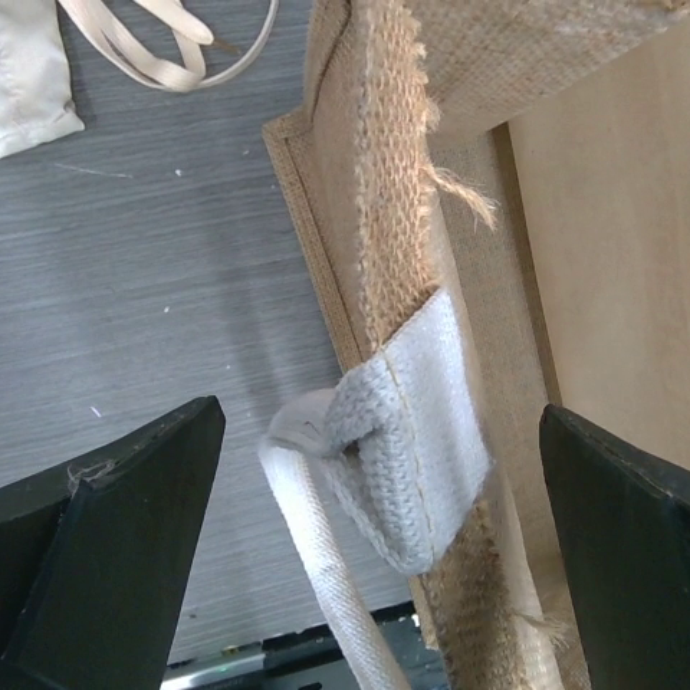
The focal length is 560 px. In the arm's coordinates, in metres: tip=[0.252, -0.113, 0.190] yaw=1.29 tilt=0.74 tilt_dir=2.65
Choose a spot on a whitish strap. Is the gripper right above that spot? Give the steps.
Whitish strap: pixel (184, 29)
Going straight down, the gripper lands at: (326, 327)
Error right in the picture: about -0.069 m
Error up in the picture: about 0.151 m
Picture right, in the arm's axes = (cos(yaw), sin(yaw)) = (cos(1.29), sin(1.29)) = (0.277, 0.961)
Picture up, in the arm's axes = (-sin(yaw), cos(yaw)) = (-0.961, 0.277)
Move = error right * picture right + error up * picture up = -0.069 * (0.277, 0.961) + 0.151 * (-0.961, 0.277) = (-0.164, -0.024) m
Target = tip + move = (0.252, -0.113) + (-0.164, -0.024) = (0.088, -0.137) m
Length of the move = sqrt((-0.164)^2 + (-0.024)^2) = 0.166 m
Lined up (within 0.02 m)? 0.166 >= 0.02, so no
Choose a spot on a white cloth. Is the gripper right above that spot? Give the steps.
White cloth: pixel (0, 92)
Going straight down, the gripper lands at: (326, 327)
Error right in the picture: about -0.152 m
Error up in the picture: about 0.115 m
Picture right, in the arm's axes = (cos(yaw), sin(yaw)) = (cos(1.29), sin(1.29)) = (0.277, 0.961)
Picture up, in the arm's axes = (-sin(yaw), cos(yaw)) = (-0.961, 0.277)
Move = error right * picture right + error up * picture up = -0.152 * (0.277, 0.961) + 0.115 * (-0.961, 0.277) = (-0.153, -0.114) m
Target = tip + move = (0.252, -0.113) + (-0.153, -0.114) = (0.099, -0.227) m
Length of the move = sqrt((-0.153)^2 + (-0.114)^2) = 0.191 m
Lined up (within 0.02 m)? 0.191 >= 0.02, so no
